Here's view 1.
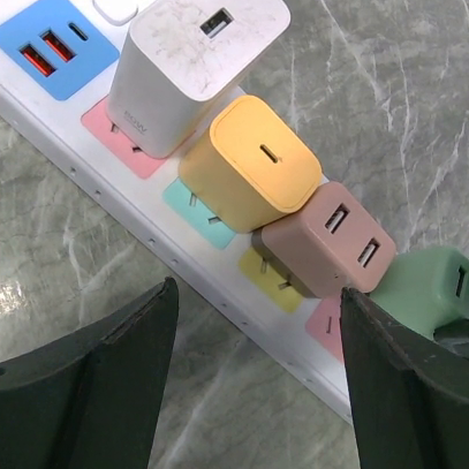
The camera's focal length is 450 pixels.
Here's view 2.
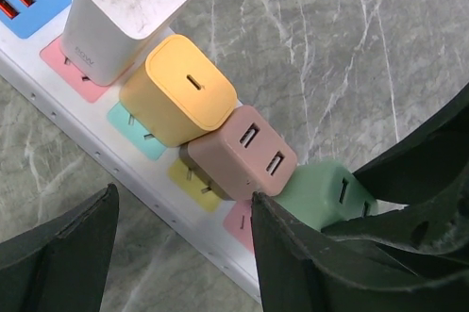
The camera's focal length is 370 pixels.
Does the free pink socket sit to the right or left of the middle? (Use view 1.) Left.
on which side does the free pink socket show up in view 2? Left.
